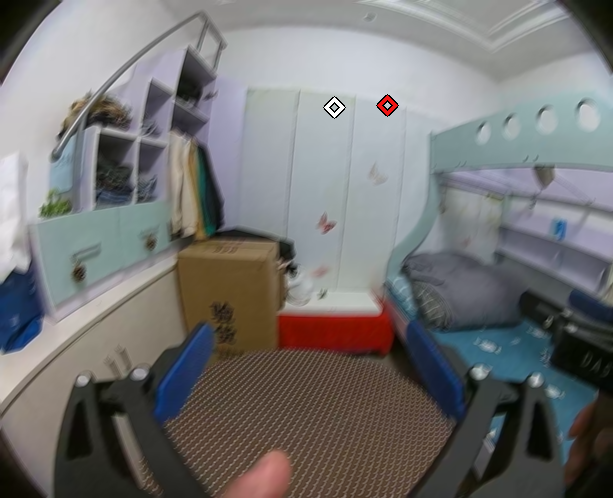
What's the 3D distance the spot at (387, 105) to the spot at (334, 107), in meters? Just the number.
0.41
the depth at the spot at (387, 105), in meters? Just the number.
1.42
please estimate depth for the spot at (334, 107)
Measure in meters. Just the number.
1.42
